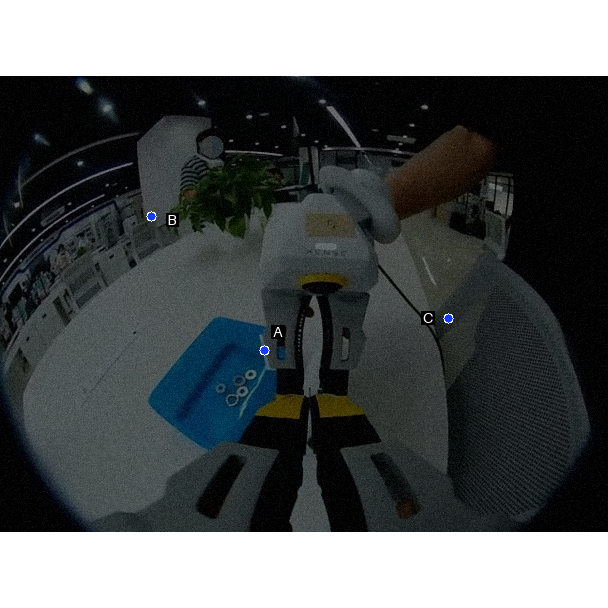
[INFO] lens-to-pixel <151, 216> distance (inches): 90.3
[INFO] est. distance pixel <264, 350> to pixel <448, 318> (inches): 12.7
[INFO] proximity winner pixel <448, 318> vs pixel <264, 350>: pixel <264, 350>
